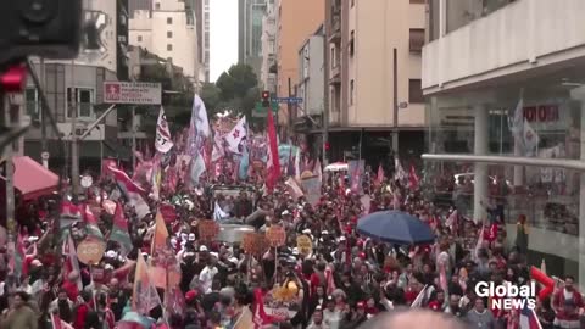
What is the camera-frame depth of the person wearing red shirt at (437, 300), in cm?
1304.7
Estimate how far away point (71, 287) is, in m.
13.109
